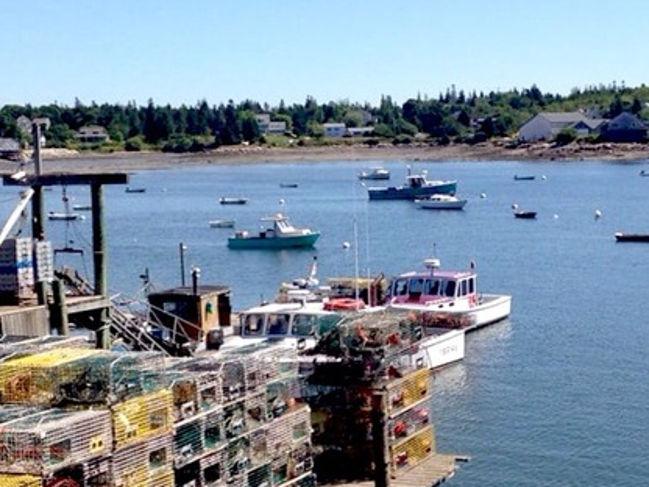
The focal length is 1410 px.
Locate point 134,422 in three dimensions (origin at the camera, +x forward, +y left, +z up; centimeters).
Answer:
(1433, 193, -182)

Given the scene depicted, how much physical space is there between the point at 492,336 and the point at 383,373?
34765mm

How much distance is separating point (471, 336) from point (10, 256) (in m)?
30.0

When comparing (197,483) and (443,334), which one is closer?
(197,483)

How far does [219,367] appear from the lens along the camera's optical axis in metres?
16.3

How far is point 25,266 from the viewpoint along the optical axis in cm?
2698

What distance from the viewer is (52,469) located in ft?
42.5

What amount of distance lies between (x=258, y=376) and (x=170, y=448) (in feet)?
8.06

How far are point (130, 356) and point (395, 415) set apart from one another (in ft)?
17.2

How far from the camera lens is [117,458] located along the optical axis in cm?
1390

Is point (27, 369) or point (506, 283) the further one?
point (506, 283)

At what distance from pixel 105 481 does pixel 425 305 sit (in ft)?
137

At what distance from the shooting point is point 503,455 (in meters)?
35.1

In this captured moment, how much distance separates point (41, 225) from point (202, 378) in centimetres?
1319

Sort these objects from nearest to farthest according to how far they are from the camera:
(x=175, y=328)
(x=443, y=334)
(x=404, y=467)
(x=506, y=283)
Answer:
(x=404, y=467)
(x=175, y=328)
(x=443, y=334)
(x=506, y=283)

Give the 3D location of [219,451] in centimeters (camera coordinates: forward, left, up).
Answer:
(1578, 118, -233)

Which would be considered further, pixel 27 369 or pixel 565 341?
pixel 565 341

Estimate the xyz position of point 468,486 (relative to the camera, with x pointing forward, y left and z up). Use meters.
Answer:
(32.09, -3.27, -5.50)

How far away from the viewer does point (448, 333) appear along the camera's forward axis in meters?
49.3

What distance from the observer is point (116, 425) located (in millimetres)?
14017

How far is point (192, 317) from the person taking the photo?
132 feet

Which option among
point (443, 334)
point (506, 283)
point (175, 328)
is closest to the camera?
point (175, 328)

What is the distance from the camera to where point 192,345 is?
36.3 m
